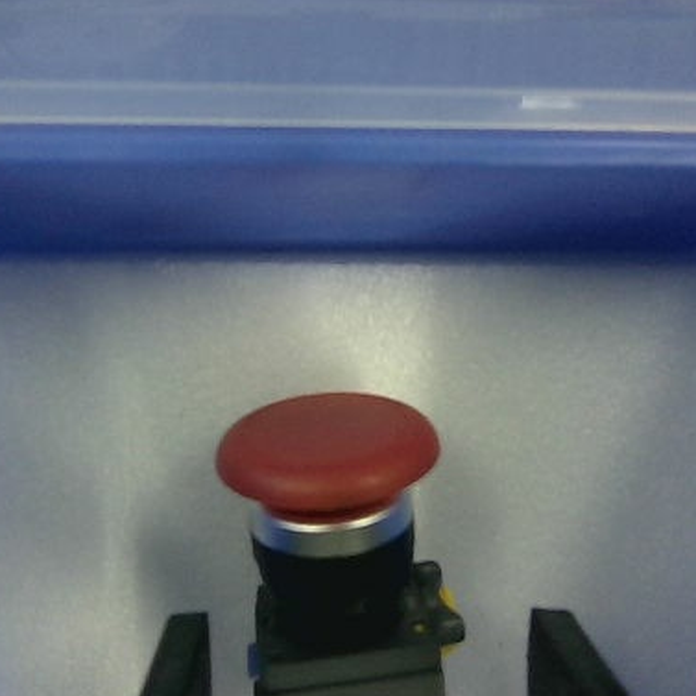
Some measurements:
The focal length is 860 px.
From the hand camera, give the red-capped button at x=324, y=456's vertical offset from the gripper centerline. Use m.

Up by 0.041 metres

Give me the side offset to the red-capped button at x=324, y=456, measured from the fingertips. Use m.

Left by 0.008 metres

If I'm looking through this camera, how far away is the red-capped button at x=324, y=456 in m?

About 0.144 metres

